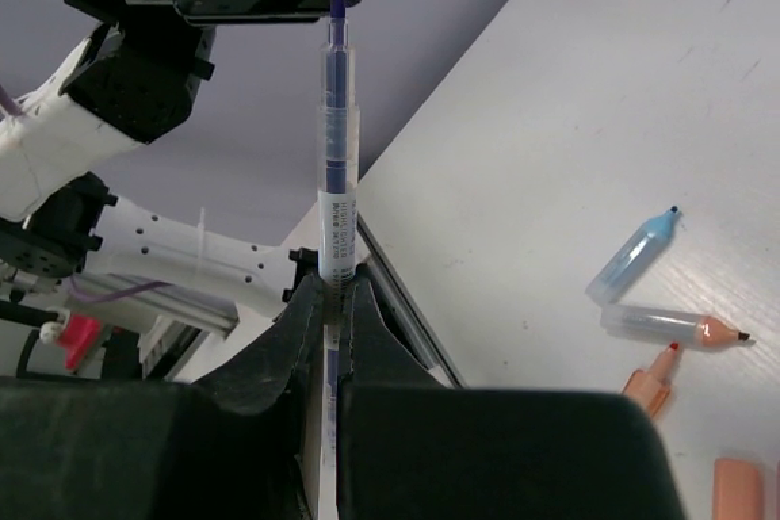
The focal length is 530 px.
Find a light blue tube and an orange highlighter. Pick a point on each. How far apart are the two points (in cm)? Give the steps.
Light blue tube: at (652, 237), depth ≈ 44.4 cm
Orange highlighter: at (649, 387), depth ≈ 39.3 cm
Gap in the image plane ≈ 11.5 cm
Depth gap = 44.4 − 39.3 = 5.1 cm
Distance = √(gap in the image plane² + depth gap²) = √(11.5² + 5.1²) = 12.6 cm
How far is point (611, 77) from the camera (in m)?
0.559
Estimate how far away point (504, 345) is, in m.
0.515
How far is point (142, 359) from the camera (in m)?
1.154
